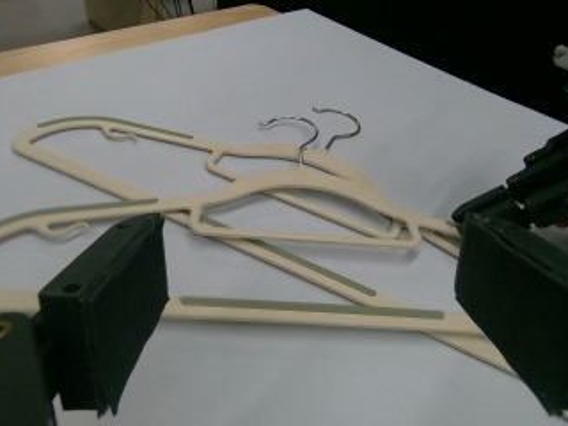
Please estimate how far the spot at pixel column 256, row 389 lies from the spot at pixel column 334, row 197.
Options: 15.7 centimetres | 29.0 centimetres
15.7 centimetres
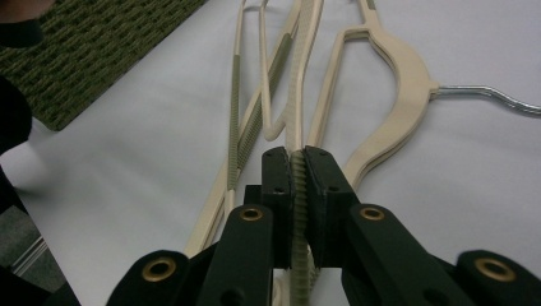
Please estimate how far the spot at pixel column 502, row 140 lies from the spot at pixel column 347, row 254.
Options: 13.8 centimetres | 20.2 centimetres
13.8 centimetres
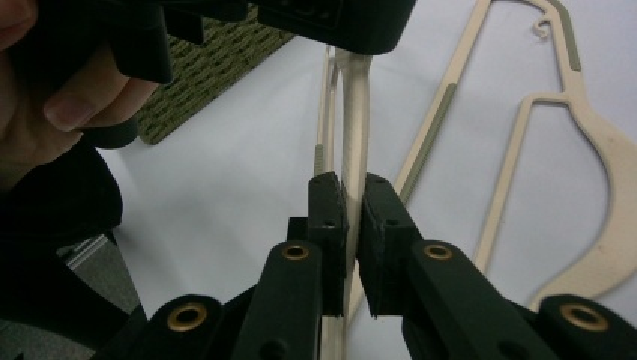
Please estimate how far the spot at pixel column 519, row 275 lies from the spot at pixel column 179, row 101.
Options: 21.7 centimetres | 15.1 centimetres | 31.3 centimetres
31.3 centimetres
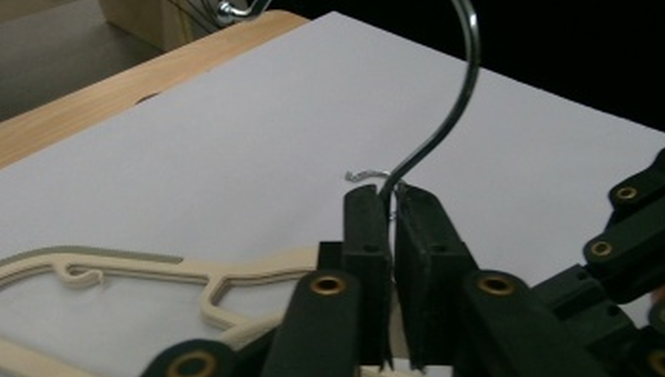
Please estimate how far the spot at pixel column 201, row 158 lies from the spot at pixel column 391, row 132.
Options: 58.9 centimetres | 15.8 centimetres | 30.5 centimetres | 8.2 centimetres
15.8 centimetres
